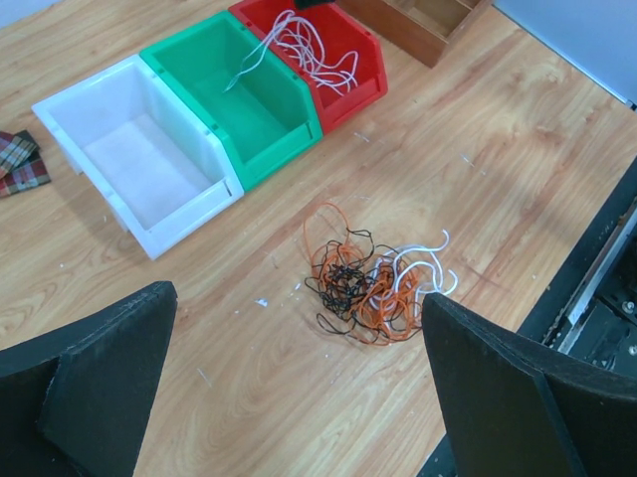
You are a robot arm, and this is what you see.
So which is further, the surface at (12, 386) or the surface at (157, 197)? -> Probably the surface at (157, 197).
Which of these is closer to the viewer: the surface at (12, 379) or the surface at (601, 357)? -> The surface at (12, 379), by the look of it.
From where this photo was taken, how far away is the surface at (173, 169)? -> 48.4 centimetres, roughly.
What's the straight distance from the surface at (157, 197) over to the surface at (173, 169)? -> Close to 3.9 centimetres.
What distance is there between the surface at (12, 386) and the surface at (601, 357)? -> Close to 58.4 centimetres.
Let me know the depth of the surface at (235, 166). -> The camera is 44.2 centimetres from the surface at (235, 166).
How far is the surface at (292, 144) away from the surface at (235, 166)? -> About 7.8 centimetres apart.
The surface at (292, 144) — depth? -> Depth: 48.5 centimetres.
